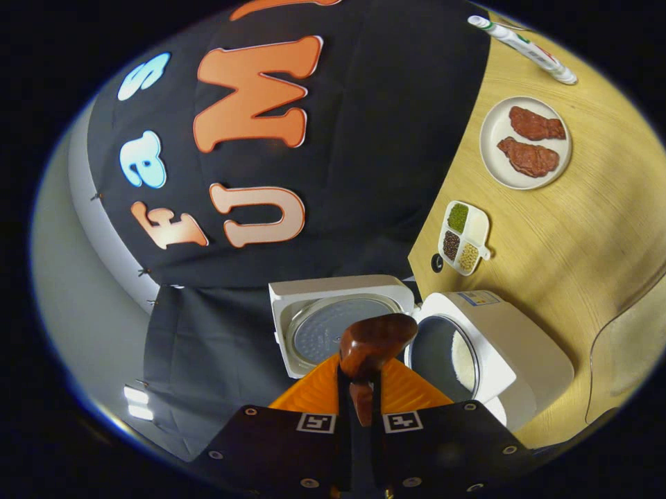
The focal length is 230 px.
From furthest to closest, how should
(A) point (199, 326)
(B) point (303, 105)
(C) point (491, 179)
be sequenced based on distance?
(A) point (199, 326)
(B) point (303, 105)
(C) point (491, 179)

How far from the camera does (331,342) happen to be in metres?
0.341

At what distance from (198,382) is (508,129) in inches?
66.29

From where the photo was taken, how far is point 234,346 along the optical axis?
987mm

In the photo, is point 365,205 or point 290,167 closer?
point 290,167

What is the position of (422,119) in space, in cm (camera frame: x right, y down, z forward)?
(22.2, -38.9, 45.2)

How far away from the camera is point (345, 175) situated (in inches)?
23.43

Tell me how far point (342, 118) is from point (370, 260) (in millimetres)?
591

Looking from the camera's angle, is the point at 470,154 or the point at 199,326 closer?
the point at 470,154

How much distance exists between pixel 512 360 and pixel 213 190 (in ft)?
2.559

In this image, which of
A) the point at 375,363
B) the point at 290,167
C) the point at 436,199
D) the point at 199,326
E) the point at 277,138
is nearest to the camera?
the point at 375,363

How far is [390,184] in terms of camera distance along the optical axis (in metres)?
0.626

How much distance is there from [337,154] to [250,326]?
94.8 cm

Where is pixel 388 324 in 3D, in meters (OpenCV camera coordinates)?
(0.021, 0.034, 0.082)

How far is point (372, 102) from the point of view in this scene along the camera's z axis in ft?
1.377

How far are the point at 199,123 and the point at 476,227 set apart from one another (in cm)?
75.2

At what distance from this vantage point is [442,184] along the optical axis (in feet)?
2.049

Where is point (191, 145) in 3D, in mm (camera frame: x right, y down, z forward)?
(-400, -324, 457)

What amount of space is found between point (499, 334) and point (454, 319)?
0.237ft

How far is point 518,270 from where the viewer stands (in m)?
0.304

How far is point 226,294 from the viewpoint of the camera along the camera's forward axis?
0.936 meters

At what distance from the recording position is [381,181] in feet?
2.025

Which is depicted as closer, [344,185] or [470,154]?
[470,154]
